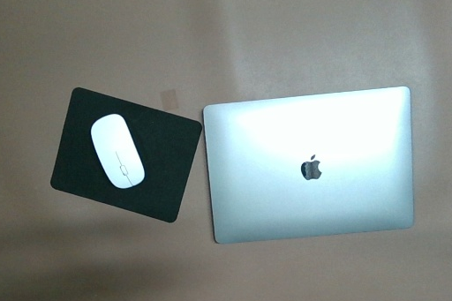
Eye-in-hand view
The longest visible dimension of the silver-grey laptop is 30.2 cm.
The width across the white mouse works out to 5.6 cm.
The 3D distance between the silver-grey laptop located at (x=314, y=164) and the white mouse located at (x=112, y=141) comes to 30.2 cm.
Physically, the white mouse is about 11.1 cm in length.
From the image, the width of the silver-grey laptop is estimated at 21.0 cm.
